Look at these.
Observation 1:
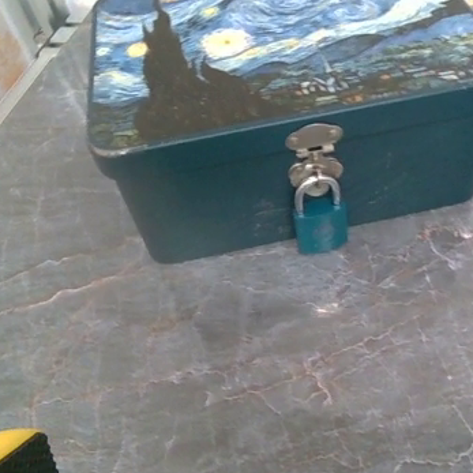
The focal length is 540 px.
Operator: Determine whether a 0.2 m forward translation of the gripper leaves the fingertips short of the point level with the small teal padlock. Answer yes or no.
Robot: No
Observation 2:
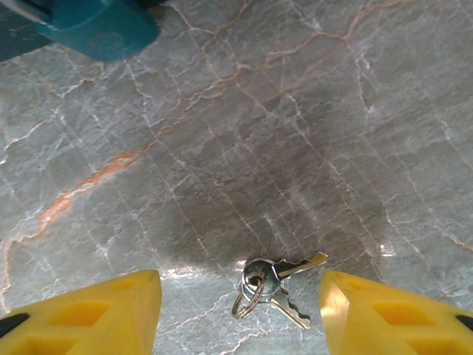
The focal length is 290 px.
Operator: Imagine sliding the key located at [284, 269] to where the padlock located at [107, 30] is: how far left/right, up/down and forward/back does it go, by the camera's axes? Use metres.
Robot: Left by 0.054 m, up by 0.075 m, back by 0.022 m
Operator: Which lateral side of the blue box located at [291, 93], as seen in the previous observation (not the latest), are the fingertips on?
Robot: Right
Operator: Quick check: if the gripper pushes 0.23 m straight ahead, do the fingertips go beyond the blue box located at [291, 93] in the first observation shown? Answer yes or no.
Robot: Yes
